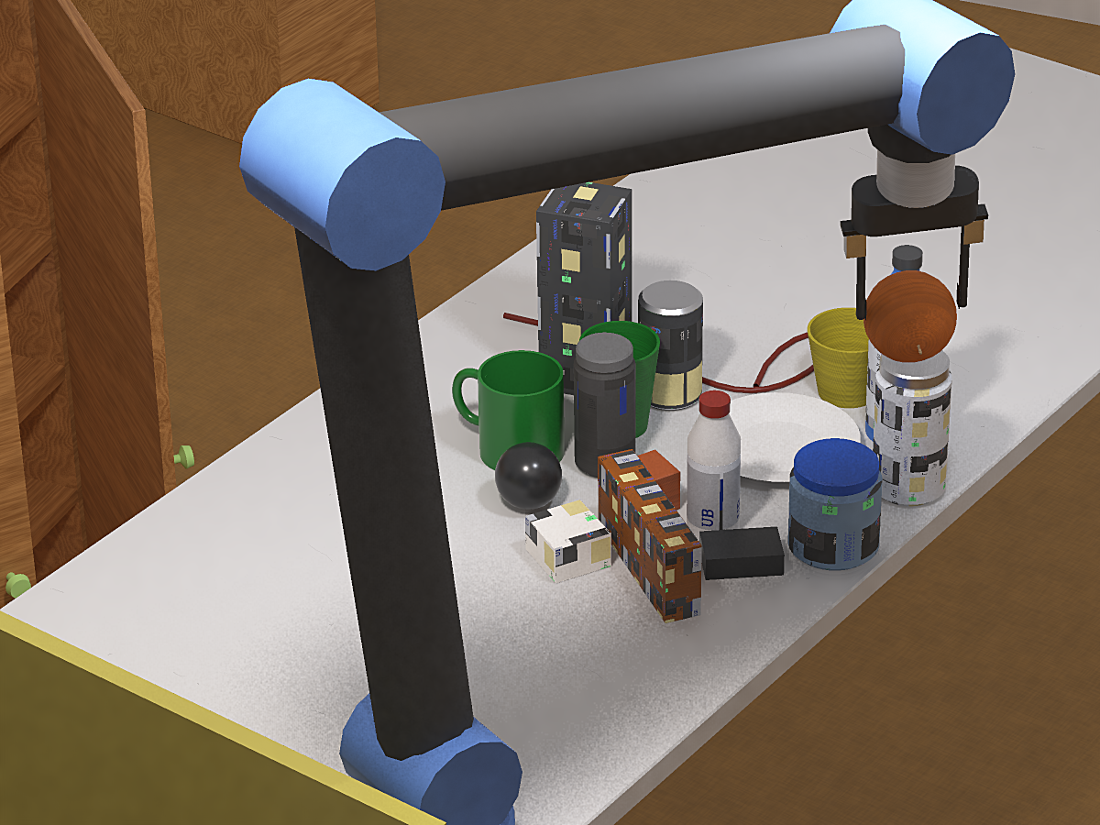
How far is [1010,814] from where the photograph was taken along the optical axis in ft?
14.34

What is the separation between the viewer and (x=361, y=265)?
275.3cm

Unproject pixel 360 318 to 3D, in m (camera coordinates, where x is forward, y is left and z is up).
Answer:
(2.810, 0.146, 0.072)

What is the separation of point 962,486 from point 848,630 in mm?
1060

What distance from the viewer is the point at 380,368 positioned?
2.84 metres

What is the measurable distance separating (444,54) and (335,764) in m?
2.89

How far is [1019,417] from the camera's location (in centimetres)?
374.5

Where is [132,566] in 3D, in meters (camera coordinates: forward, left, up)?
(3.544, 0.405, -0.150)

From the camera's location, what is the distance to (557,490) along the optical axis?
3.60 metres

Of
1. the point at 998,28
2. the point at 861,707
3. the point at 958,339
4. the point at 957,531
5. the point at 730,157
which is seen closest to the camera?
the point at 958,339

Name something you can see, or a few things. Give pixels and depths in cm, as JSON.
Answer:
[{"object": "jar", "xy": [912, 428], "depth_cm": 355.6}, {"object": "ball", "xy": [528, 476], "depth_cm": 357.4}]

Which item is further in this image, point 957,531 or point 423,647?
point 957,531

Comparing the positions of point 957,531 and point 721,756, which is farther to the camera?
point 957,531

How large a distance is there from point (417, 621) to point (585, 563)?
54.3cm

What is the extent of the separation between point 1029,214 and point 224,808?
1.38 metres

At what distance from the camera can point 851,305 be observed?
393.2 cm

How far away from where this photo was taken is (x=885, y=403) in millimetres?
3556

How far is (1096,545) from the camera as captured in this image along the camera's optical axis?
15.849 ft
